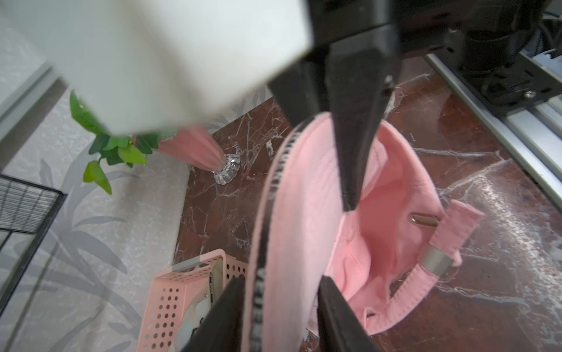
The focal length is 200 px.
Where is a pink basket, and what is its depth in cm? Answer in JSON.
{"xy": [178, 282], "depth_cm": 45.0}
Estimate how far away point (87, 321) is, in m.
0.392
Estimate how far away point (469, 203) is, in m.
0.266
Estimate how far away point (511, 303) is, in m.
0.213
